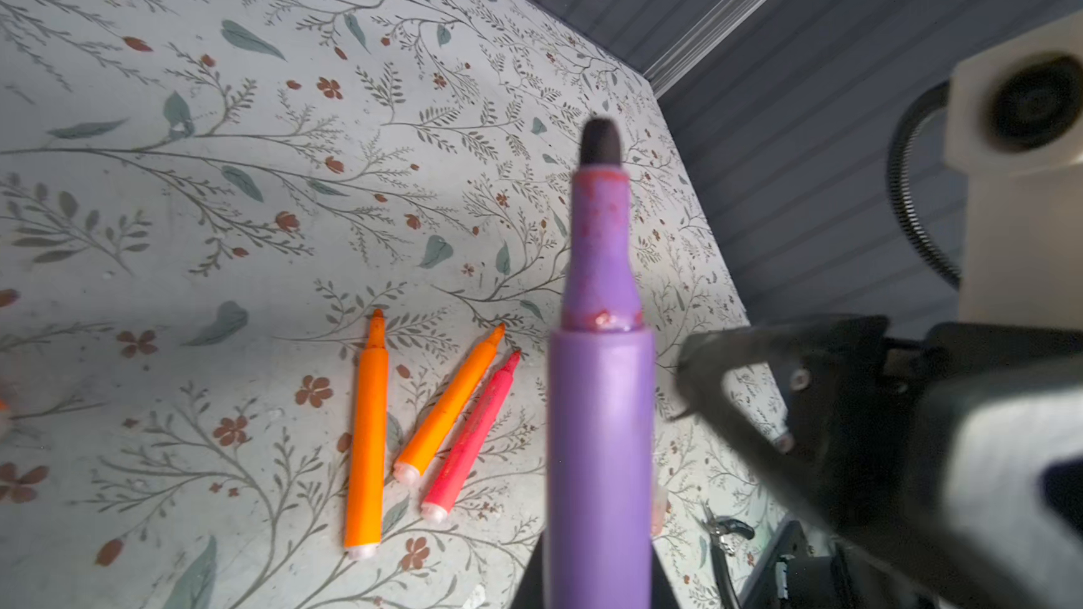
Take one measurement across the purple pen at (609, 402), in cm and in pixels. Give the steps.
Real size: about 1.4 cm
Edges: (549, 401), (654, 403)
Size in the image = sqrt((654 - 549)^2 + (403 - 401)^2) = 105 px
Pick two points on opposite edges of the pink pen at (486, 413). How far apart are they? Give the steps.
Real size: about 11.8 cm
Edges: (428, 521), (519, 353)
Size in the image = sqrt((519 - 428)^2 + (521 - 353)^2) = 191 px
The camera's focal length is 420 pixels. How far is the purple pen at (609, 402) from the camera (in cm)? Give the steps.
Distance = focal length * real size / size in the image = 420 * 1.4 / 105 = 5.6 cm
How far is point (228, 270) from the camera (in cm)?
21.0
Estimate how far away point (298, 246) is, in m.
0.238
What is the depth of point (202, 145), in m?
0.222
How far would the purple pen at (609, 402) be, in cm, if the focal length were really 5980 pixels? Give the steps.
Distance = focal length * real size / size in the image = 5980 * 1.4 / 105 = 79.7 cm
